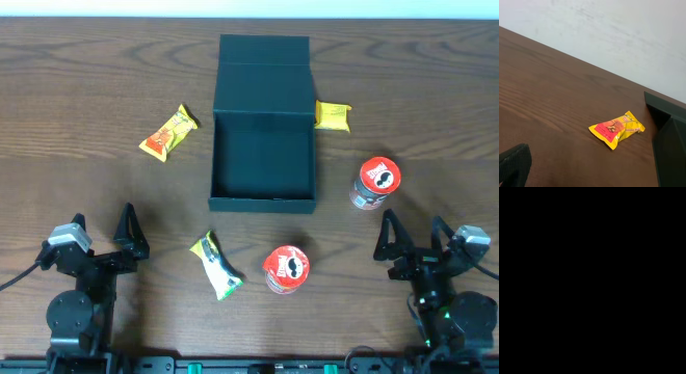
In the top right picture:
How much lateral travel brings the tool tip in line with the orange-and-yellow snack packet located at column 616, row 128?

Right: 1.8 centimeters

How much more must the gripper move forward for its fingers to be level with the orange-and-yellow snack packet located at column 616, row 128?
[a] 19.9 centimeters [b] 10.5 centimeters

a

